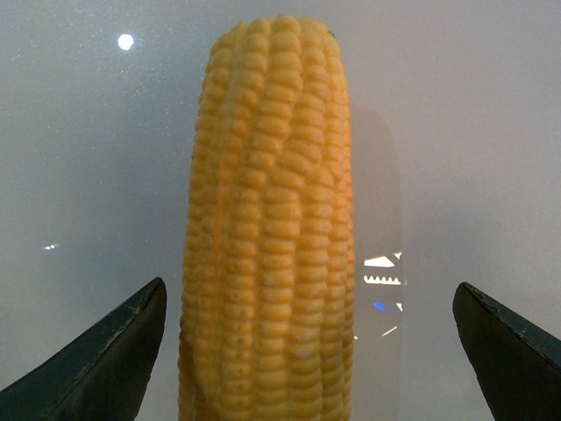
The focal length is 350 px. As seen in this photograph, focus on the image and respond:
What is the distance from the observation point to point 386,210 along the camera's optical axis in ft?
0.419

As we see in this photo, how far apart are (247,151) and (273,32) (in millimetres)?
29

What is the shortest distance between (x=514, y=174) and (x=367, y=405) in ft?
0.330

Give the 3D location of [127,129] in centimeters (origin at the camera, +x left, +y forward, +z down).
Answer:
(6.0, 13.5, -3.3)

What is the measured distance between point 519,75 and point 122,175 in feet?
0.495

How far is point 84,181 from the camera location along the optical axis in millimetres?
138

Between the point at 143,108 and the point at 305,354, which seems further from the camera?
the point at 143,108

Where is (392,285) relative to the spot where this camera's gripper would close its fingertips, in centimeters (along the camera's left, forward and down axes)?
(-3.3, 2.9, 0.4)

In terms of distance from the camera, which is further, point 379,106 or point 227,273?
point 379,106

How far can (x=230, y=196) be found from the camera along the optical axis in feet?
0.263

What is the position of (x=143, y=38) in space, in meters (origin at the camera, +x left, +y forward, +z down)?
(0.052, 0.132, -0.067)

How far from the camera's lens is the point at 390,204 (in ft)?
0.418

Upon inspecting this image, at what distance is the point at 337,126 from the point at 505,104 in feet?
0.256

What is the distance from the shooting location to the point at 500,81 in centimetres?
12.2

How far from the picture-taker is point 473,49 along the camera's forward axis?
0.402 ft

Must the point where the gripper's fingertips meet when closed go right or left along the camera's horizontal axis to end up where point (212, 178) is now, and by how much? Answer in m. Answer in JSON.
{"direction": "left", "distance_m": 0.024}

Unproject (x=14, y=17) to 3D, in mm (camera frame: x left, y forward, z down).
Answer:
(105, 137, -78)

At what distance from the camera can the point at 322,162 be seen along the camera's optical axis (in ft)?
0.267

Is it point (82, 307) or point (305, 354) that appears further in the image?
point (82, 307)

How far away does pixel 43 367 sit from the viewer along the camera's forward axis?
66mm

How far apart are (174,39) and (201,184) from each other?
0.076 metres

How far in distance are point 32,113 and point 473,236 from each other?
17.6 centimetres

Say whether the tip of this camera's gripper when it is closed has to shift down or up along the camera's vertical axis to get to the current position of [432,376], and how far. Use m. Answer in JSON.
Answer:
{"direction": "down", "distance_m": 0.038}

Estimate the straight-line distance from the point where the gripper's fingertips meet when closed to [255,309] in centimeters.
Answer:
2.6

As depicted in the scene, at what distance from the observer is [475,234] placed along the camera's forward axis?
0.126 metres
